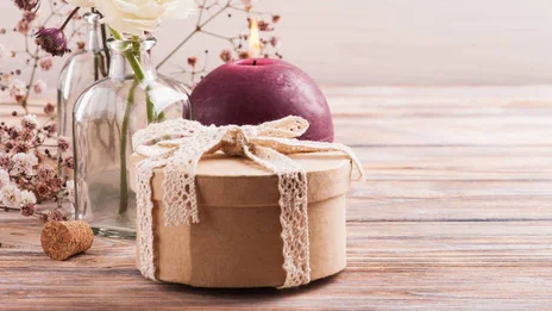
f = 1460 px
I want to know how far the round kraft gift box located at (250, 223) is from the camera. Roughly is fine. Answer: 71 centimeters
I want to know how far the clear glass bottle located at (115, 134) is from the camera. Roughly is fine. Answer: 82 centimeters
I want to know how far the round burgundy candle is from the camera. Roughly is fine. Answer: 85 centimeters
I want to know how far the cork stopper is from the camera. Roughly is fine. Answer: 77 centimeters
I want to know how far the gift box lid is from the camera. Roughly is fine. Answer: 71 centimeters
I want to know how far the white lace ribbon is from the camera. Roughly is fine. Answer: 75 centimeters
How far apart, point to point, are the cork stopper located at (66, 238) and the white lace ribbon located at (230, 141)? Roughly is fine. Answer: 11 centimeters
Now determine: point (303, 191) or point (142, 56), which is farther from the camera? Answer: point (142, 56)
